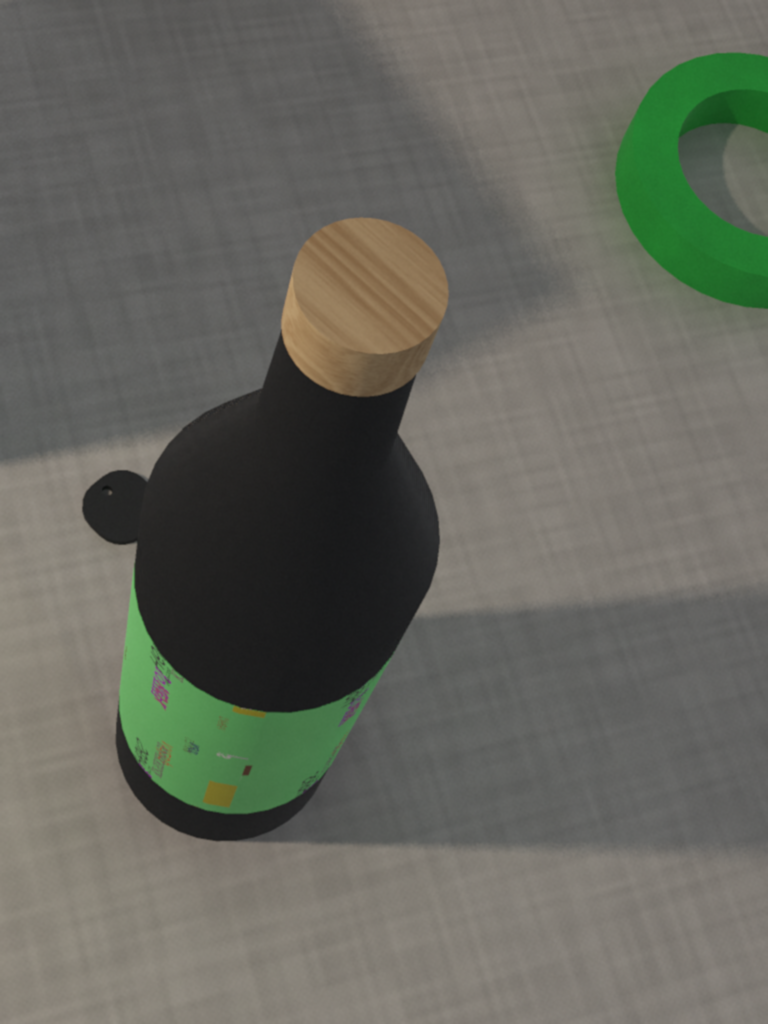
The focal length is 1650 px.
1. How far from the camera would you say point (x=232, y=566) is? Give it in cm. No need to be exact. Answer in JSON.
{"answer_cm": 38}
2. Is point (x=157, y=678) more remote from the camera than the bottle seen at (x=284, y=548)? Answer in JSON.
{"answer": true}
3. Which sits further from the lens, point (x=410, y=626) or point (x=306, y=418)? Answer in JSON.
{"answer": "point (x=410, y=626)"}
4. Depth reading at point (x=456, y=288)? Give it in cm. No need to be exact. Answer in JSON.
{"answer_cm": 68}
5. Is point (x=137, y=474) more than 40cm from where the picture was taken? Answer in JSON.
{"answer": true}
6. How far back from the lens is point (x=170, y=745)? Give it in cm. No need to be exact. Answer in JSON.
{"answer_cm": 49}
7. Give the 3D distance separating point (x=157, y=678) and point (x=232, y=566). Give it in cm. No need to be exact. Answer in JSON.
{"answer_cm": 8}
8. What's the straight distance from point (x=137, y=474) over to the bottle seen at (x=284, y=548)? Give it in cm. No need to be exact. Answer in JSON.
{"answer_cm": 25}
